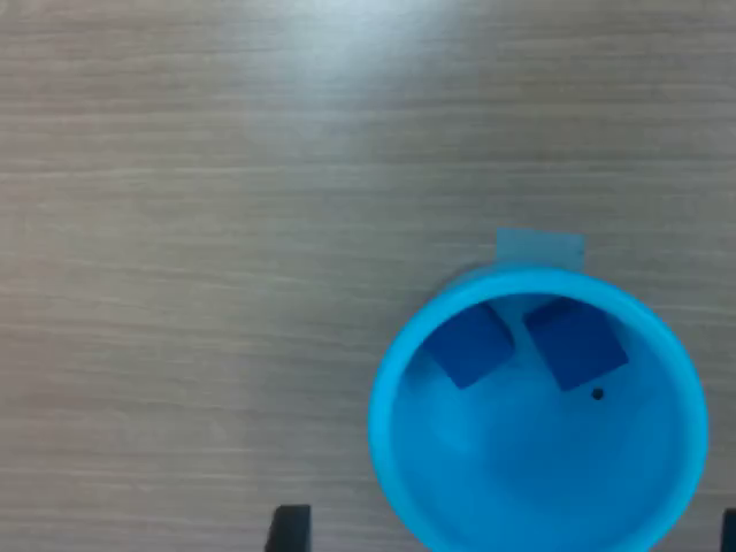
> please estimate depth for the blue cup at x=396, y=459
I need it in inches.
8.7
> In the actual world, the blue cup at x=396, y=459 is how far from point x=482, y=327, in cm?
6.1
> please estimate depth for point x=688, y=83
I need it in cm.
25.7
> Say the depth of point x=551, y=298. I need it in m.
0.266
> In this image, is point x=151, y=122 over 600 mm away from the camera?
no
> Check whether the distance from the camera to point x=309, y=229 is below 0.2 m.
no
